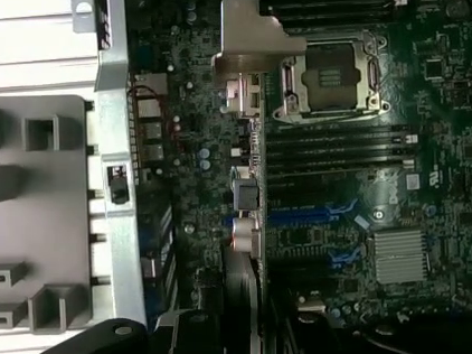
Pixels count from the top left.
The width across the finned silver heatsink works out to 4 centimeters.
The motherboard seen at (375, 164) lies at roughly 38 centimeters from the camera.
